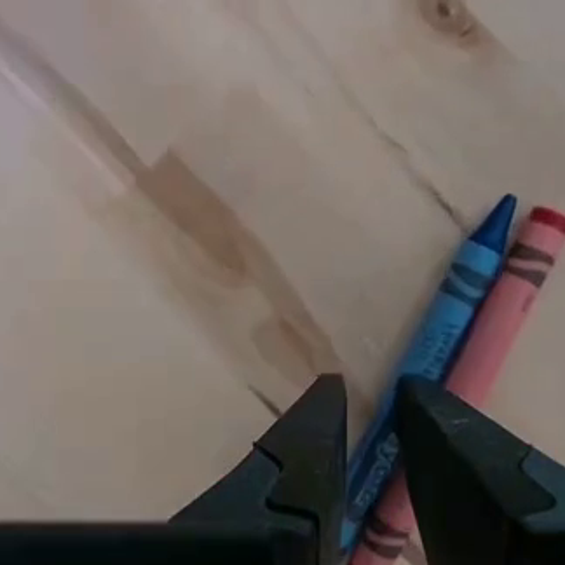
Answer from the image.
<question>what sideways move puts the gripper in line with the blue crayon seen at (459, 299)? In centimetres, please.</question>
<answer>About 1.5 centimetres right.</answer>
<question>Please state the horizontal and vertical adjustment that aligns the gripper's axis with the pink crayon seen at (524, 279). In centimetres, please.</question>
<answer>Move the gripper 2.8 centimetres right and 2.2 centimetres up.</answer>
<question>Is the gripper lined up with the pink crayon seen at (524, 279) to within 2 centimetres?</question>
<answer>No.</answer>
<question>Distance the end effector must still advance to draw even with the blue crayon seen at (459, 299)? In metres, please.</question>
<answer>Roughly 0.011 metres ahead of the tips.</answer>
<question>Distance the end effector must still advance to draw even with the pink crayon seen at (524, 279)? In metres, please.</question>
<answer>It's 0.011 metres.</answer>
